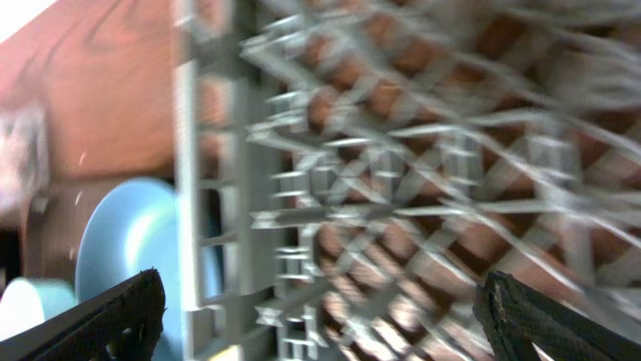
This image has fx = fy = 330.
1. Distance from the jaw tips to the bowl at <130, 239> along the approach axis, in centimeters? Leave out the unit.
23.0
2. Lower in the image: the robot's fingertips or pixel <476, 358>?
pixel <476, 358>
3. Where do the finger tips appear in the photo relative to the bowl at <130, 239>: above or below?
below
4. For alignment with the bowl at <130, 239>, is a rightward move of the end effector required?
nope
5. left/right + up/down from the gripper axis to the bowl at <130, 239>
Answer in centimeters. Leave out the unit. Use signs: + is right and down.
[-21.2, 14.1]
